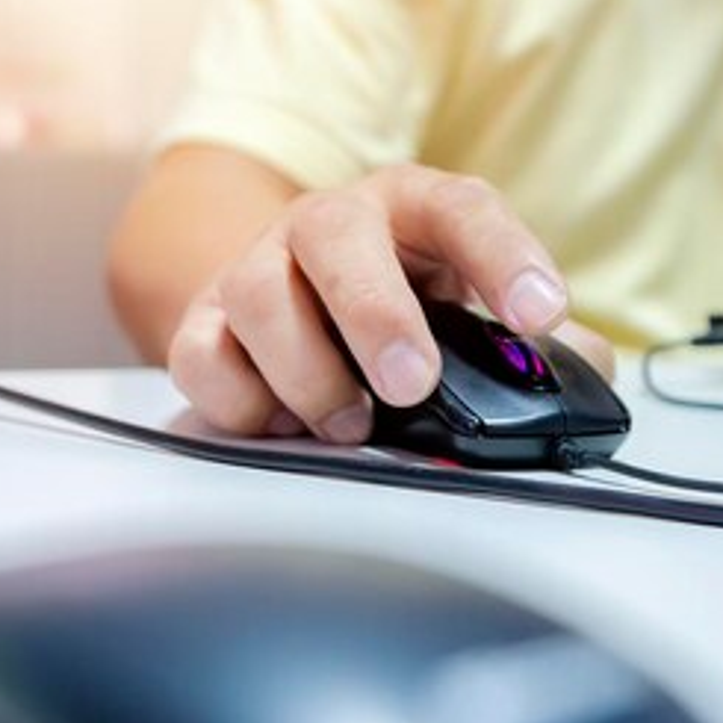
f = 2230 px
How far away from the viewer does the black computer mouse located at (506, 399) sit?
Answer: 0.565 metres
